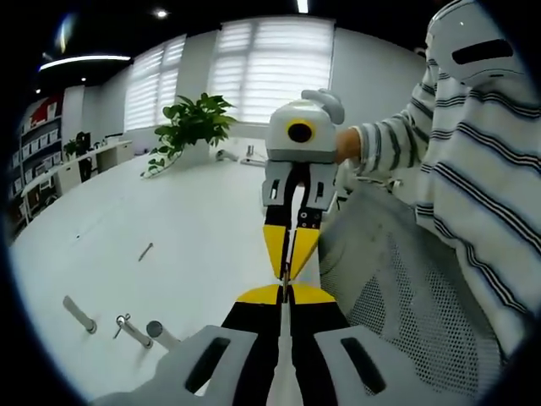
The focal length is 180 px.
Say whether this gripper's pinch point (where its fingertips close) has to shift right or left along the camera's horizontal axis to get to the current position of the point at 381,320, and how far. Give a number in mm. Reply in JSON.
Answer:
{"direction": "right", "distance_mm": 117}

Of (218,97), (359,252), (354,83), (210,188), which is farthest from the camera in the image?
(354,83)

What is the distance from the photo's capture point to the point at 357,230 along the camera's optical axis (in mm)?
293

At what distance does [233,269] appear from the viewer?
0.276m

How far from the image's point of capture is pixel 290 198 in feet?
0.611

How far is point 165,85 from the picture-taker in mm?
2107

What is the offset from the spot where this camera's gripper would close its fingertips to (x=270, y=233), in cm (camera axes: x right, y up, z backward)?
(-1.4, 3.5, -4.3)

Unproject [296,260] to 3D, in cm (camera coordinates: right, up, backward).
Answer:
(1.1, -4.5, -14.4)

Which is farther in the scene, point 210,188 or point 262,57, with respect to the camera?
point 262,57

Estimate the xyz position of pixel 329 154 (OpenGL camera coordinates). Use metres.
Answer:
(0.049, 0.055, -0.180)

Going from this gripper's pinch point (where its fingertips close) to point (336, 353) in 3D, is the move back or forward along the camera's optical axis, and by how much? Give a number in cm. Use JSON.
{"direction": "back", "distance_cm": 7.2}

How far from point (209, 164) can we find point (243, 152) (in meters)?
0.353

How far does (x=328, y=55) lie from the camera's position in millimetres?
1734

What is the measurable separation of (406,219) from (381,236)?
0.160 feet

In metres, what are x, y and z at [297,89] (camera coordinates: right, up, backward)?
(0.200, 1.562, -2.015)

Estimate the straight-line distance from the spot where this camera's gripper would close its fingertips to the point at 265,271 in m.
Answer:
0.177

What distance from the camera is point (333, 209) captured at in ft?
0.566

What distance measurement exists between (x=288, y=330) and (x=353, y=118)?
2446mm

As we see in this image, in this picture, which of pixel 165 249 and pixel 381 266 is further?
pixel 165 249

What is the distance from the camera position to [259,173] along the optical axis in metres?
0.740

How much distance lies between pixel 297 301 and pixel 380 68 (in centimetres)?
281.0

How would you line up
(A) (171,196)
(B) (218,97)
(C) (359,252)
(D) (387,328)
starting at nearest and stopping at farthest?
(D) (387,328) < (C) (359,252) < (A) (171,196) < (B) (218,97)

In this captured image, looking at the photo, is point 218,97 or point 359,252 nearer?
point 359,252

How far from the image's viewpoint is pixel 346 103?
1968 mm

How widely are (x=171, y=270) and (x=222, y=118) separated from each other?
689 mm

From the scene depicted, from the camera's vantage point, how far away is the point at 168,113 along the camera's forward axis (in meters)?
0.658

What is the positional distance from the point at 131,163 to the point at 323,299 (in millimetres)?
1229
